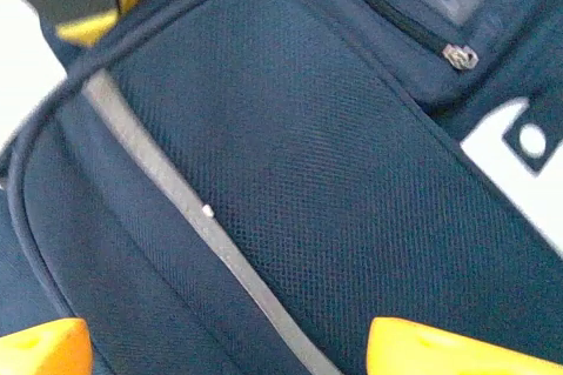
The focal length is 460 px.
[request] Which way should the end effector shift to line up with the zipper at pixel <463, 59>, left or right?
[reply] Right
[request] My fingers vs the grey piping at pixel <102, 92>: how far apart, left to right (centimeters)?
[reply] Left 5.2 centimeters
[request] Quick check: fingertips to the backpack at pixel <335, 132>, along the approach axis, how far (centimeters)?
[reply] Around 11.6 centimeters
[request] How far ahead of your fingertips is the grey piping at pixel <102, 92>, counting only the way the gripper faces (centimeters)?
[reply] Around 11.8 centimeters
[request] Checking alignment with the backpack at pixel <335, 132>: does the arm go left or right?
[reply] Right
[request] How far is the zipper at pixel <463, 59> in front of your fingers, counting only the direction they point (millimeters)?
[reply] Around 170 millimeters
